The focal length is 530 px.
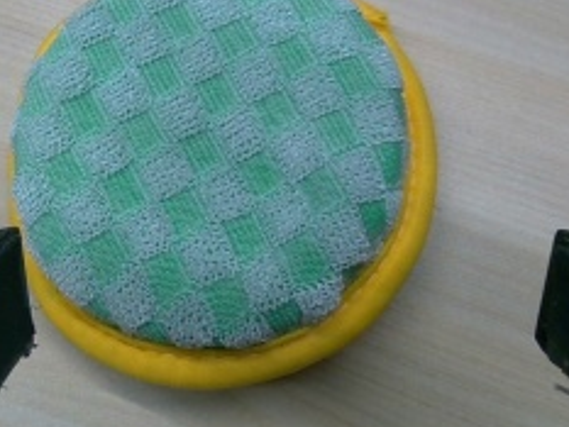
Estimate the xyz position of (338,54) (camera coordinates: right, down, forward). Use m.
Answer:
(0.013, -0.039, 0.133)

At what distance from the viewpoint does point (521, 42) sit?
0.171 m

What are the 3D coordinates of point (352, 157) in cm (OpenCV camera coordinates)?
(1.6, -1.3, 12.5)

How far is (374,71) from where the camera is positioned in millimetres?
132

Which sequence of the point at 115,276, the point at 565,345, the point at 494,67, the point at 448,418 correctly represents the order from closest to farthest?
the point at 565,345
the point at 115,276
the point at 448,418
the point at 494,67

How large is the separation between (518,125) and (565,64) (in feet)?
0.084

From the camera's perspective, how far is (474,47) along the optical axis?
170mm

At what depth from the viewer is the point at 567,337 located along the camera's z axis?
0.088 m

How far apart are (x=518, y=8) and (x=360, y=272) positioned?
0.355ft

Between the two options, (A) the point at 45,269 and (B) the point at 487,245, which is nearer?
(A) the point at 45,269

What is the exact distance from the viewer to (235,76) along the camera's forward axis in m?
0.130

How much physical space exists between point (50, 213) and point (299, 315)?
0.064m

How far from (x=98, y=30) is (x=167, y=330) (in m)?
0.079

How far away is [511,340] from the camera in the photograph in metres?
0.148

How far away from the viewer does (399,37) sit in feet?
0.561

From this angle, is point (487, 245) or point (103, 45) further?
point (487, 245)

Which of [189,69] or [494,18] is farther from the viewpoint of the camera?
[494,18]

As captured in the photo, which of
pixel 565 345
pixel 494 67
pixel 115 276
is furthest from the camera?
pixel 494 67

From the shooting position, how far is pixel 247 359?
12.5cm

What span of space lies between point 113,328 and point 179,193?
0.120 feet

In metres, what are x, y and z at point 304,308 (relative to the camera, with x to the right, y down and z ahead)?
(0.004, 0.021, 0.121)

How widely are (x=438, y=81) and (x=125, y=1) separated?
0.313ft

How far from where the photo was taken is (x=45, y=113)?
5.04 inches
